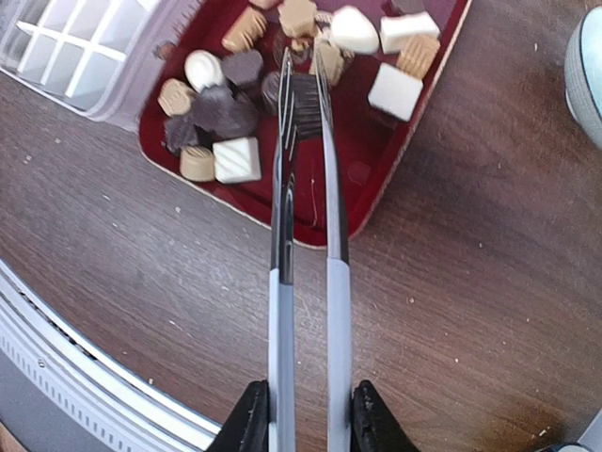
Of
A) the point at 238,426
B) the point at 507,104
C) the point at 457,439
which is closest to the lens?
the point at 238,426

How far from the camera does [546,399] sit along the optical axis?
194 mm

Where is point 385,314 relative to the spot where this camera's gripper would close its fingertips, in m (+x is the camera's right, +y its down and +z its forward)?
(0.052, 0.007, 0.112)

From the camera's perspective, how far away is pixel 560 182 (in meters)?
0.18

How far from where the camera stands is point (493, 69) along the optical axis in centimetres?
18.1

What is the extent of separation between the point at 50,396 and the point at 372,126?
0.43 meters

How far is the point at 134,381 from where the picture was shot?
23.3 centimetres

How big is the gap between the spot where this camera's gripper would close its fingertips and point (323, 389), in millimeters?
139

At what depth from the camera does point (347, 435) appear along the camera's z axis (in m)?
0.07

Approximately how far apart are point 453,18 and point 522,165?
112 mm

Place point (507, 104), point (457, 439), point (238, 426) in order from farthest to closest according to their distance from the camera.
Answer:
1. point (457, 439)
2. point (507, 104)
3. point (238, 426)

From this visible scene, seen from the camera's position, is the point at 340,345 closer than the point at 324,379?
Yes

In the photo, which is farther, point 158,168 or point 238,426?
point 158,168

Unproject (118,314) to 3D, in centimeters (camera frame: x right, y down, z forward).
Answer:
(-15.6, 7.6, 22.9)

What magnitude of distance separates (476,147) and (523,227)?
2.60 inches

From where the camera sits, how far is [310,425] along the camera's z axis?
21.8cm

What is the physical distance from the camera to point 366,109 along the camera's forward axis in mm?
193

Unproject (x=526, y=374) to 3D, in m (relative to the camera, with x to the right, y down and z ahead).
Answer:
(0.178, 0.121, 0.195)

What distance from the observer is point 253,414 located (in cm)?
7.1

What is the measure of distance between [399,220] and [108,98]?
197 mm

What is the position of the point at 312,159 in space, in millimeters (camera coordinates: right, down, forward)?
(5, -40, 199)

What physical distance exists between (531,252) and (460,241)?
2.38 inches

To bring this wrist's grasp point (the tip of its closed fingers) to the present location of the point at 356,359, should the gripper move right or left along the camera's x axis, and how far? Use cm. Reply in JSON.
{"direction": "right", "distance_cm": 3.5}

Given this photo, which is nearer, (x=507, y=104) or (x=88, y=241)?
(x=507, y=104)

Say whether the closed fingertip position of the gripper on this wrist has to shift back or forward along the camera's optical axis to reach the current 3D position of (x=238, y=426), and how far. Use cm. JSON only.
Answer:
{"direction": "back", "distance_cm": 2.7}

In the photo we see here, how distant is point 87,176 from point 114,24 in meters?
0.12

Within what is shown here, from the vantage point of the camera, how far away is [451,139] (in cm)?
19.0
